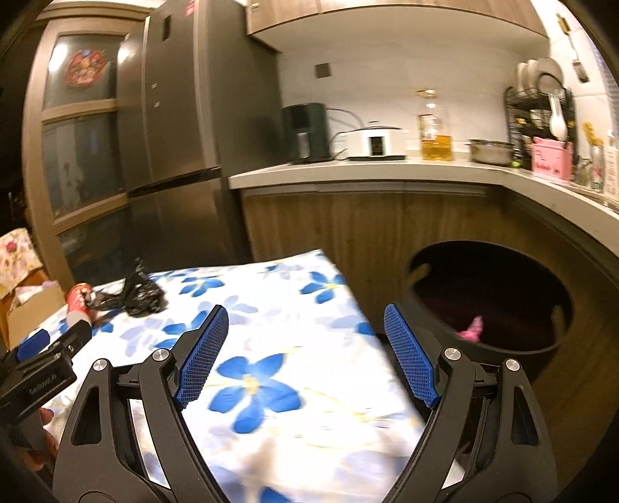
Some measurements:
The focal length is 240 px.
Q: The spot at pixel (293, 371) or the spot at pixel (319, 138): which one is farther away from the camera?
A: the spot at pixel (319, 138)
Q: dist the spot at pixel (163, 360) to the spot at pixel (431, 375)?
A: approx. 9.3 centimeters
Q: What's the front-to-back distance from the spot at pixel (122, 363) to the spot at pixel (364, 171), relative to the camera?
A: approx. 48.9 centimeters
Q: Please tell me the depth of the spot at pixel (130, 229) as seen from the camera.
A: approx. 112.1 centimeters
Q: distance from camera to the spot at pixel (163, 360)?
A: approx. 6.5 centimeters
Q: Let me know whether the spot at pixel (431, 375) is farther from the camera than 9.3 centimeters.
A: no
